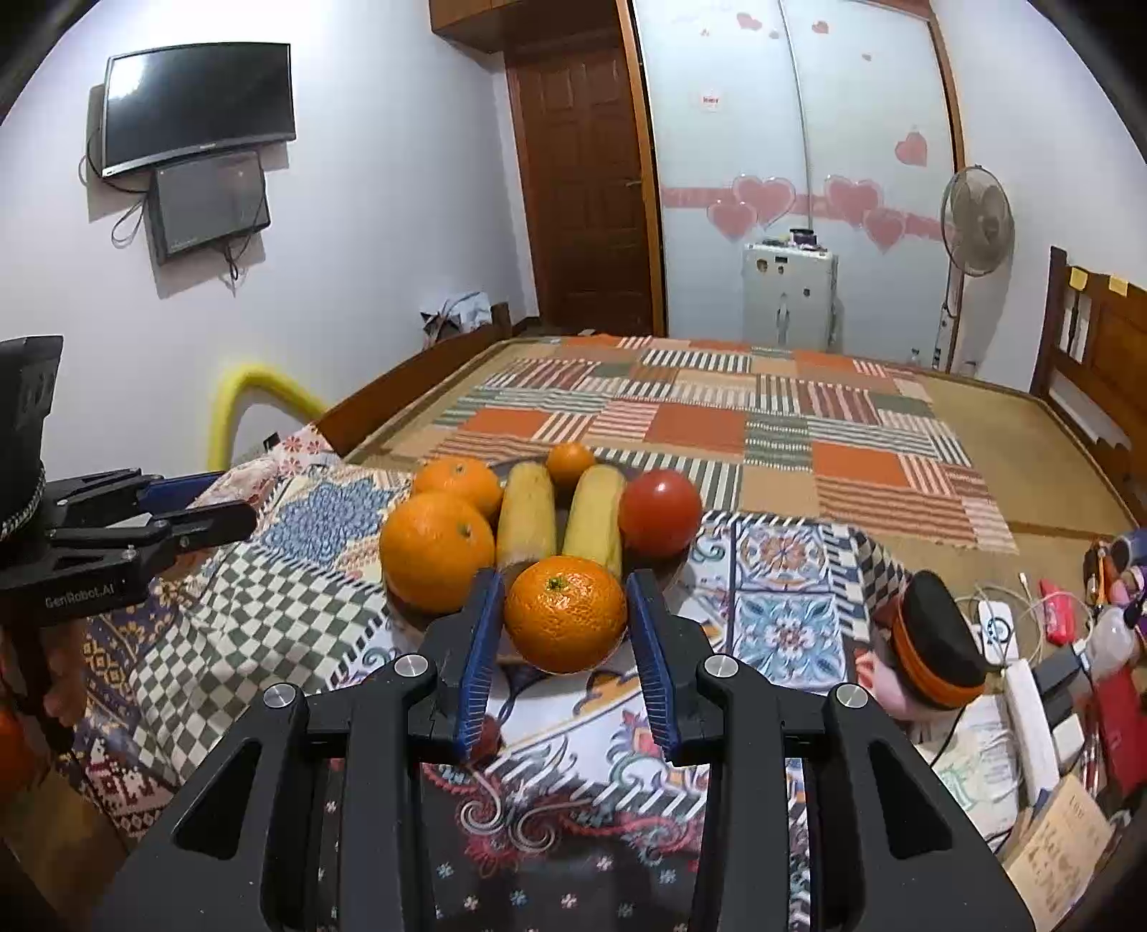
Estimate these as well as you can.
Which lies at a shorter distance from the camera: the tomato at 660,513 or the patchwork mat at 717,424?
The tomato

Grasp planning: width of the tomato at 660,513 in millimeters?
46 millimetres

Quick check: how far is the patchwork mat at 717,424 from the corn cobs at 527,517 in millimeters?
640 millimetres

